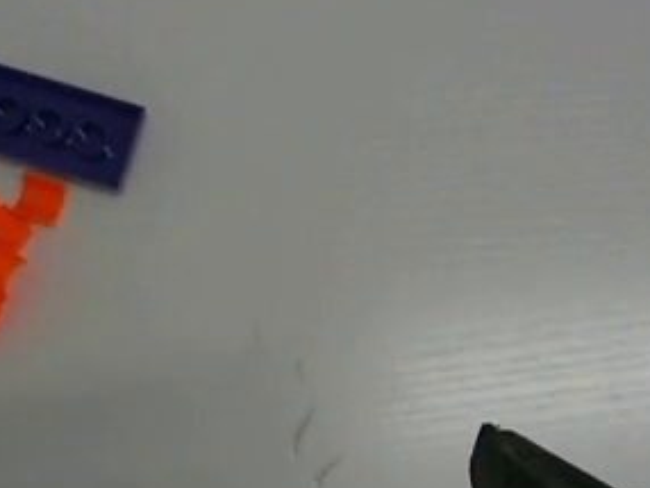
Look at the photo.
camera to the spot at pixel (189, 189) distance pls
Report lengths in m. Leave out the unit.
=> 0.326
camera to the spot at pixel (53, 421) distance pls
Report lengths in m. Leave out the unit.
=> 0.312
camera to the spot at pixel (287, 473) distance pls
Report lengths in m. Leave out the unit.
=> 0.315
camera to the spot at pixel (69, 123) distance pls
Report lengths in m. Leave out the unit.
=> 0.318
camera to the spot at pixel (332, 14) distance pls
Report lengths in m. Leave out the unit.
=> 0.337
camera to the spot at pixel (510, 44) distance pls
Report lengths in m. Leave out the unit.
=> 0.340
